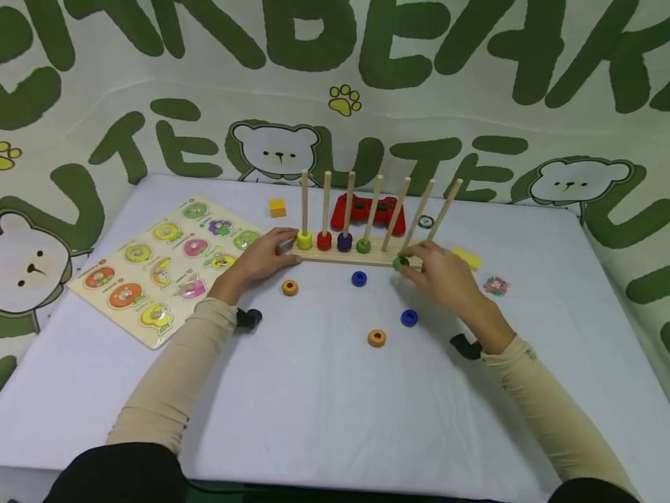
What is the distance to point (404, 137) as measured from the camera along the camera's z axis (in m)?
0.60

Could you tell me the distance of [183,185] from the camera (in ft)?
2.38

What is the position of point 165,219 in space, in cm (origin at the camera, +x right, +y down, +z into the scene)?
(-34.2, -7.2, 66.1)

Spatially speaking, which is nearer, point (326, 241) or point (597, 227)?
point (326, 241)

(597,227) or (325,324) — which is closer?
(325,324)

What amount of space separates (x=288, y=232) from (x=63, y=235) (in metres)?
0.39

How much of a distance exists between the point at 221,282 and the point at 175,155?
0.39 meters

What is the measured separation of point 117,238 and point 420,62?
2.093 ft

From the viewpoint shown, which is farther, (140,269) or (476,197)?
(476,197)

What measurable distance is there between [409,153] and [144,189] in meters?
0.56

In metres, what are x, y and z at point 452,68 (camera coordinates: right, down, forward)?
(0.184, -0.319, 0.506)

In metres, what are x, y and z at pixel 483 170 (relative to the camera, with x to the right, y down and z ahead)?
(0.313, -0.189, 0.680)

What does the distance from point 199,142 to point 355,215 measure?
0.36 meters

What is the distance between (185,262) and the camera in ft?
1.98

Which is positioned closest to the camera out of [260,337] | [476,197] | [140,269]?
[260,337]

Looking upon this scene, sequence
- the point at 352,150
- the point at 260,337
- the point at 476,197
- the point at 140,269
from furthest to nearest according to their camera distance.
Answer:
the point at 476,197
the point at 352,150
the point at 140,269
the point at 260,337

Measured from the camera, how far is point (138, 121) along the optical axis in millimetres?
622

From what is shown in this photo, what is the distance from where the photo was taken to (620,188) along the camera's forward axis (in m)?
0.65

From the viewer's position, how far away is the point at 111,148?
59.3cm

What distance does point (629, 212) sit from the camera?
62.0cm

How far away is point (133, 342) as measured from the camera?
504 millimetres

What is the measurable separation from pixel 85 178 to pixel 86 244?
0.441 ft

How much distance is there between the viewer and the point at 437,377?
1.660 feet
